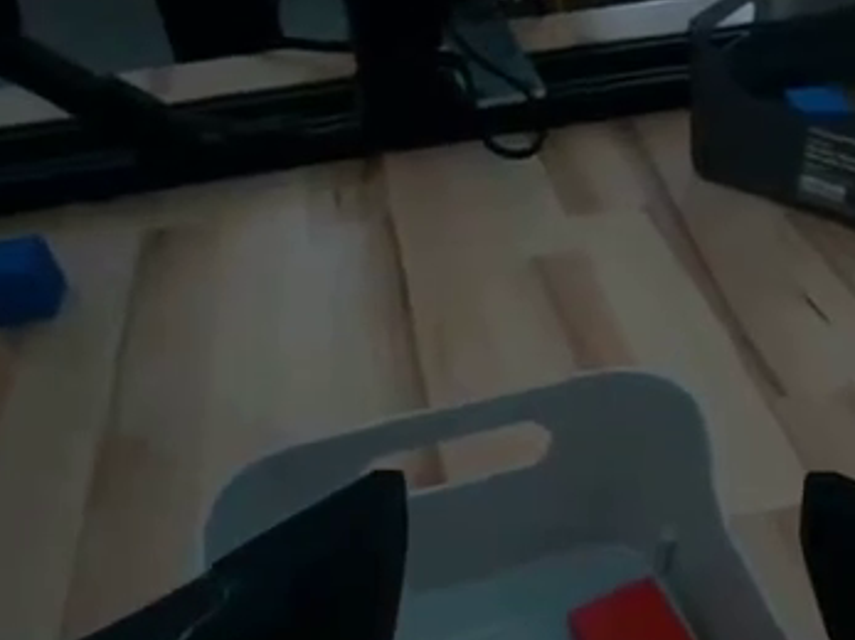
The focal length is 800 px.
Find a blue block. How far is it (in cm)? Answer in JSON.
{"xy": [16, 279], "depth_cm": 37.6}
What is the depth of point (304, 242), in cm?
43.3
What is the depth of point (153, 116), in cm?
46.0
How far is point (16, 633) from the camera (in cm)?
27.0
